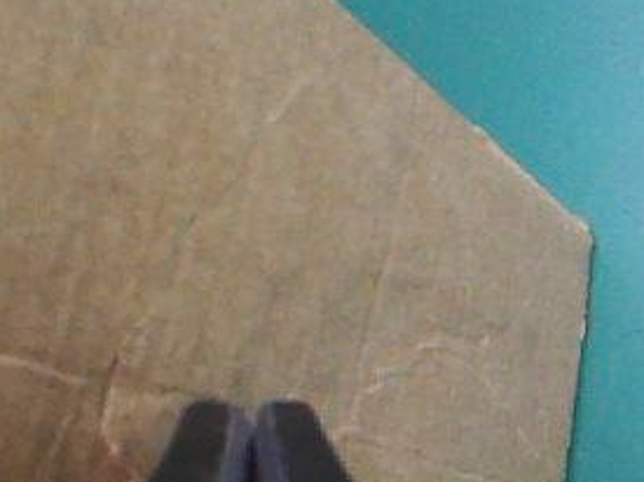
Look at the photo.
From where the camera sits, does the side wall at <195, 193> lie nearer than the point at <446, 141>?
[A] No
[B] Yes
B

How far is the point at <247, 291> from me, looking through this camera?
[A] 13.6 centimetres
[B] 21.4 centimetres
A

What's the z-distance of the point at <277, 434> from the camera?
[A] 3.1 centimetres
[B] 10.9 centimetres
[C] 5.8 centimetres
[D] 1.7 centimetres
B

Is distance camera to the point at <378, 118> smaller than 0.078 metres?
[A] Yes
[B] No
B

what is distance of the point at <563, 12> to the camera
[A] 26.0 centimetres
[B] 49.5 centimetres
A

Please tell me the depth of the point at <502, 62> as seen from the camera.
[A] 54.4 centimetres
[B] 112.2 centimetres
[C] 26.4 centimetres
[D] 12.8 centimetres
C

